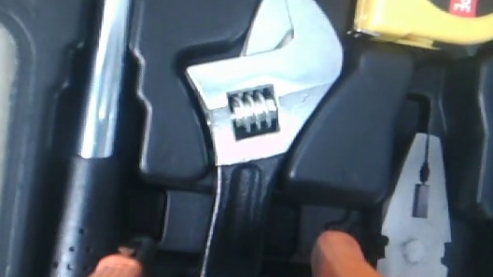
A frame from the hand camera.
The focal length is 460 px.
Prompt: Starting above the adjustable wrench at [264, 102], does the gripper need to move right in the image to reach the black grip at [84, 209]?
Response: no

Prompt: When pixel columns are numbered from the right, which object has the smaller column index, the black grip at [84, 209] or the adjustable wrench at [264, 102]?
Response: the adjustable wrench

